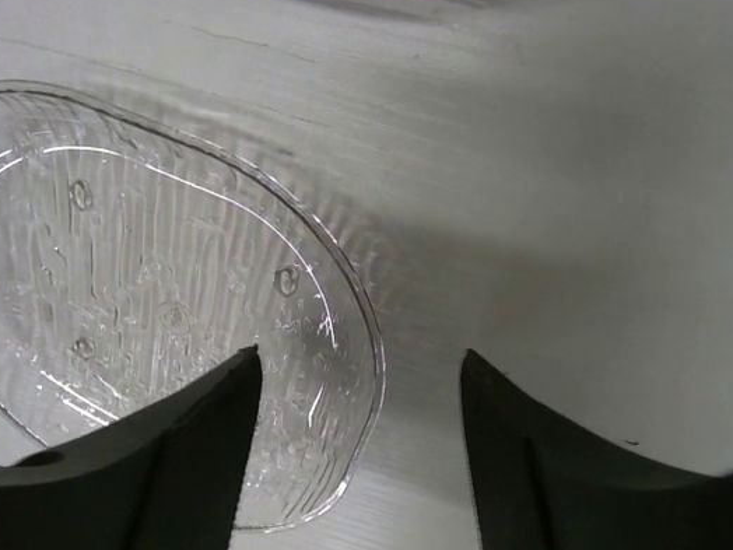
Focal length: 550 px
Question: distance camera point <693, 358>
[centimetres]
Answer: 13.4

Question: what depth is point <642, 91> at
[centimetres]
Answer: 11.0

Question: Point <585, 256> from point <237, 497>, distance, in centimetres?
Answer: 9.9

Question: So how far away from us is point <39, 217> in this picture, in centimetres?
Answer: 17.3

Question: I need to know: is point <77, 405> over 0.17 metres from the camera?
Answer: yes

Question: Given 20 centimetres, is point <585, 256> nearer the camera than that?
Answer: yes

